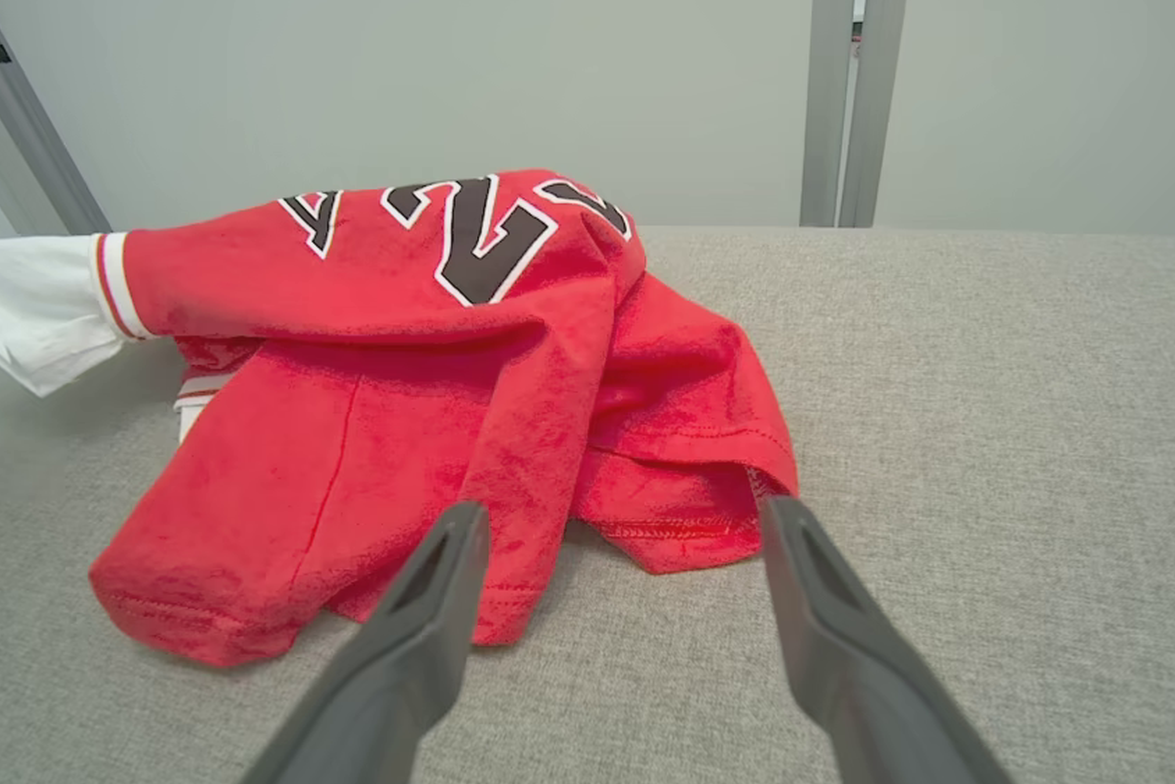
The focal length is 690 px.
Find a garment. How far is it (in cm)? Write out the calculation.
Pixel: (442, 347)
Opposite edges: (183, 441), (766, 381)
Size in pixels = √((766 - 183)² + (441 - 381)²) = 586 px
Physical size ≈ 21.3 cm
Depth = focal length × physical size / size in pixels = 690 × 21.3 / 586 = 25.1 cm
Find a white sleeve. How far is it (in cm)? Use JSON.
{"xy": [16, 291], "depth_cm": 29.7}
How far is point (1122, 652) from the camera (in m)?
0.187
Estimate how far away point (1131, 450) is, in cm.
24.0
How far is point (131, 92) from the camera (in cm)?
82.5
